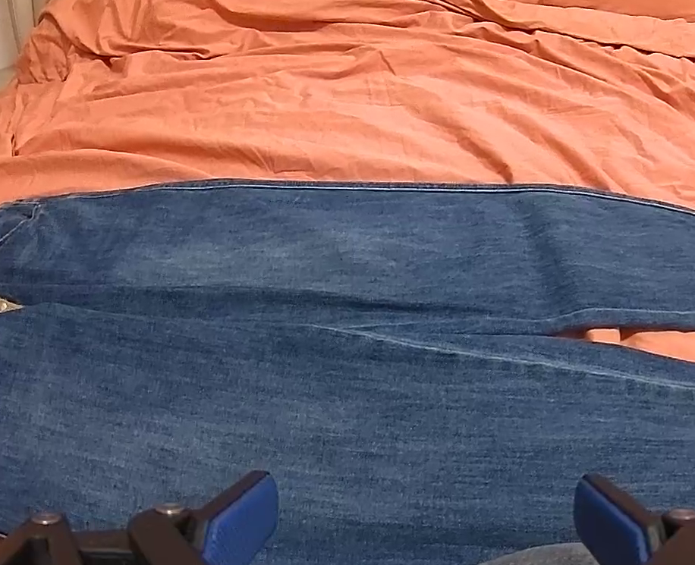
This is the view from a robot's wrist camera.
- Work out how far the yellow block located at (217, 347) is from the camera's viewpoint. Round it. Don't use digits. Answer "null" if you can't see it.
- null
- what's the real distance the point at (599, 260) to the bed located at (435, 86)
Round it. Don't use digits. Answer "null" if you can't see it.
- thirty-eight centimetres
